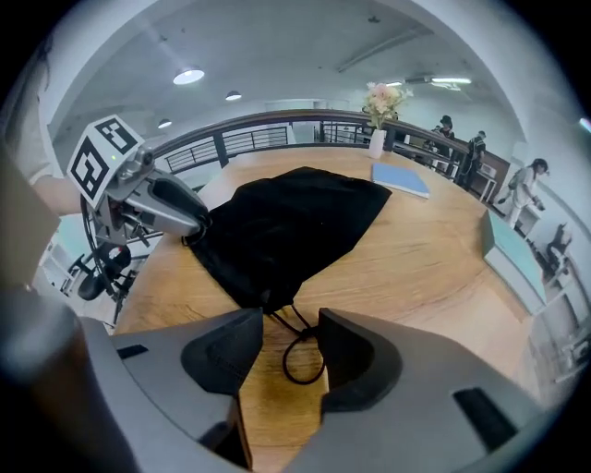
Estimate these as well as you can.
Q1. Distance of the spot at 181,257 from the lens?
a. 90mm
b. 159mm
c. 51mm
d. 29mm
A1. b.

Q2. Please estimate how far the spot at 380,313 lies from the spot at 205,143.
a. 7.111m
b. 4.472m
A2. b.

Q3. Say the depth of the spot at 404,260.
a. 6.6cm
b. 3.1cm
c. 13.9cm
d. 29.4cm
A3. c.

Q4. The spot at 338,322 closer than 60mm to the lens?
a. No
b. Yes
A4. a.

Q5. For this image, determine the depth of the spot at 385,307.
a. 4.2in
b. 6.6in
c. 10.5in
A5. a.

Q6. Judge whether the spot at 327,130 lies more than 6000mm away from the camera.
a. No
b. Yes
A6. a.

